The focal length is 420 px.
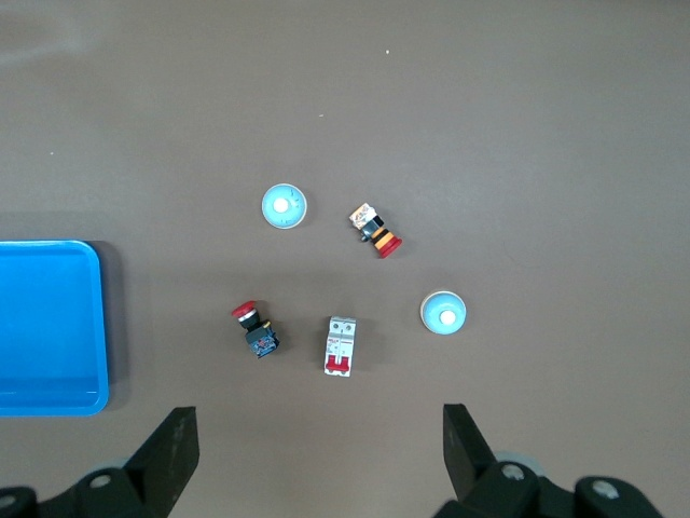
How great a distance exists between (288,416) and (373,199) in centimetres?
35.1

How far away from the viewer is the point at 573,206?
587 mm

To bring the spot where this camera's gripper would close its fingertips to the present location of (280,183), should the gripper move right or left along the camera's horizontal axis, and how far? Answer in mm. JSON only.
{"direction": "left", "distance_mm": 86}

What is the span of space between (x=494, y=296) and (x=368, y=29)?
0.418m

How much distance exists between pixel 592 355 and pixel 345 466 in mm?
404

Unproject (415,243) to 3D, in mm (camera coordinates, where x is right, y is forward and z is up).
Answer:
(98, 604, 25)

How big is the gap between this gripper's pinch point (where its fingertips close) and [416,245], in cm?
46.1

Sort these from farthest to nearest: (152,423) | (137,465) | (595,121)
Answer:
(152,423), (595,121), (137,465)

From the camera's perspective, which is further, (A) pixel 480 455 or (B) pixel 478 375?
(B) pixel 478 375

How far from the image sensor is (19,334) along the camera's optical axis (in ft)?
2.095

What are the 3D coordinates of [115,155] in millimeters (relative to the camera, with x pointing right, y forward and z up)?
(-342, 611, 154)

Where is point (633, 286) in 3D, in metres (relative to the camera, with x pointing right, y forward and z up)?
(0.410, 0.593, -0.037)

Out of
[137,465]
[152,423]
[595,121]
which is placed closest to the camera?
[137,465]

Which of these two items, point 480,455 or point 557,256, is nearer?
point 480,455

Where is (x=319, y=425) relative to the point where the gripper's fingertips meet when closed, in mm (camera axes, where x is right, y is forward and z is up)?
(-32, 470, -192)

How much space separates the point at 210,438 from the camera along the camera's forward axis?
644mm

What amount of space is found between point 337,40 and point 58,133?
0.432 metres

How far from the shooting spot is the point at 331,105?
0.591 metres

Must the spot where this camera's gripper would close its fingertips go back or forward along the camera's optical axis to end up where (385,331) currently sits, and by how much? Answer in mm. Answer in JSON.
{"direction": "forward", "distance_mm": 453}

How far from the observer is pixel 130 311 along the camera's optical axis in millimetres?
630

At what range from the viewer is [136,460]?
115 mm

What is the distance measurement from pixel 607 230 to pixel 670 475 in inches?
14.92

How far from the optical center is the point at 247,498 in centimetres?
65.1

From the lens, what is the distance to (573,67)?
570mm

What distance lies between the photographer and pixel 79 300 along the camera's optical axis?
62.9cm

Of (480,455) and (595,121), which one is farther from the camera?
(595,121)

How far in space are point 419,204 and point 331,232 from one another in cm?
13.3
